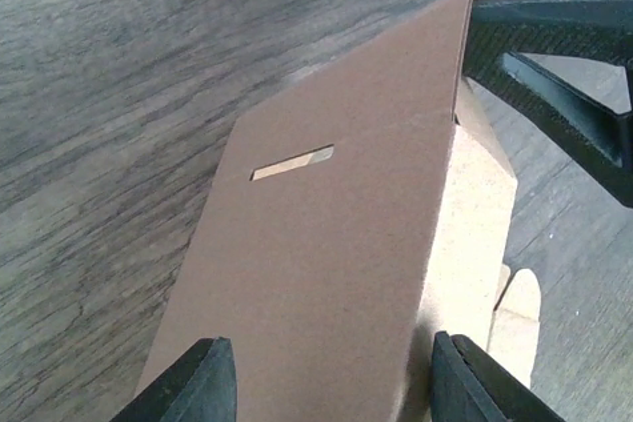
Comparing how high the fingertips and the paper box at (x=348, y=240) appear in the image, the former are lower.
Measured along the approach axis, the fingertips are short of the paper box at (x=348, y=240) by 2.9 centimeters.
